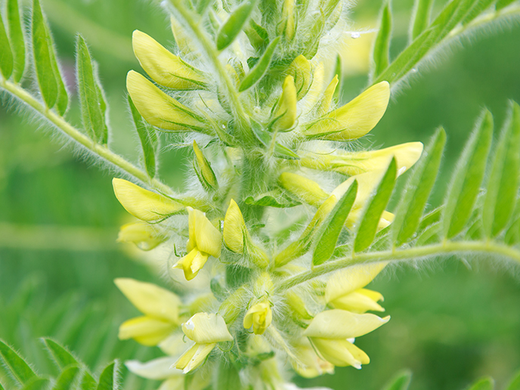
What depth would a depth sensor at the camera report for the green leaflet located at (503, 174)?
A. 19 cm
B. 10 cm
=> A.
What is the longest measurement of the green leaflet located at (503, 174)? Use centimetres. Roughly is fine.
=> 3 cm
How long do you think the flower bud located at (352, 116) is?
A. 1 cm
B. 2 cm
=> B.
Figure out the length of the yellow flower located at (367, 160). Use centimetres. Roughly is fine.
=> 3 cm
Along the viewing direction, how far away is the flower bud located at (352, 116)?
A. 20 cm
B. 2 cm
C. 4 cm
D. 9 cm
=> A.
